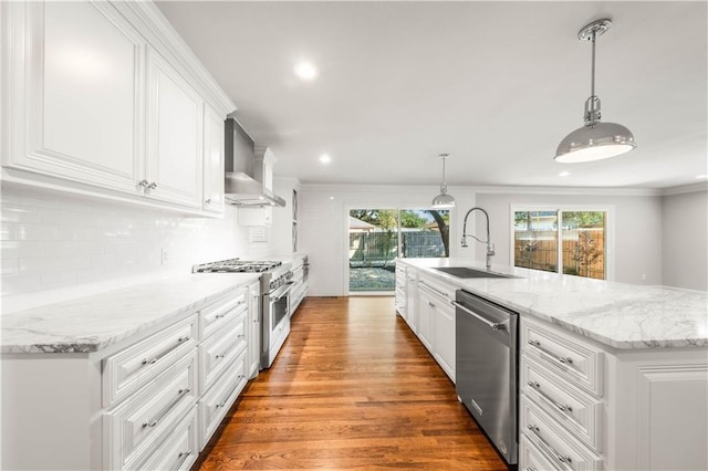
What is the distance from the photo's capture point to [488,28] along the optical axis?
1.50 metres

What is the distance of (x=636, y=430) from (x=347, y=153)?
140 inches

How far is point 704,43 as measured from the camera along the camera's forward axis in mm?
1662

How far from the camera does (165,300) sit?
1.44 meters

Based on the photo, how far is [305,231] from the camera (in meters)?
6.13

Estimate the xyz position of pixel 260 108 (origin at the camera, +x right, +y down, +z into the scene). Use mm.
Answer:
(-818, -1108, 2502)

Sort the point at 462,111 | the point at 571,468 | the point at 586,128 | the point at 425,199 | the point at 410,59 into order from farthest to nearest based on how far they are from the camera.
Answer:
the point at 425,199 → the point at 462,111 → the point at 410,59 → the point at 586,128 → the point at 571,468

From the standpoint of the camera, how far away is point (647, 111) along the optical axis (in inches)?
100

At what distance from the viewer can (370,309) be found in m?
5.00

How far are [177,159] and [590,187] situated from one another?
26.9 ft

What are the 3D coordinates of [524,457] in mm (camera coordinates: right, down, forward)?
(835, 1083, 1396)

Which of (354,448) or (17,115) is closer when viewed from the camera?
(17,115)

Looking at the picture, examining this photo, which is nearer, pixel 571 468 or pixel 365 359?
pixel 571 468

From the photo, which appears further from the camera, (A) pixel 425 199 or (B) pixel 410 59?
(A) pixel 425 199

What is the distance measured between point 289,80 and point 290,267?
223 cm

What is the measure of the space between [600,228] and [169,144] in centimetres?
868

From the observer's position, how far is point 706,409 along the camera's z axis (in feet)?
3.22

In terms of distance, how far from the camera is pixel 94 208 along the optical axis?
157 centimetres

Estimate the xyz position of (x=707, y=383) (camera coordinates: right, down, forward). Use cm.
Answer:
(122, 51, 98)

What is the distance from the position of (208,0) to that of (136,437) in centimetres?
186

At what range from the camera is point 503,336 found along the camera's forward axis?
4.94ft

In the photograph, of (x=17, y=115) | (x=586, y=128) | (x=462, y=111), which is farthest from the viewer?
(x=462, y=111)

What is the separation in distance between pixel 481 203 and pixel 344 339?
4854 mm
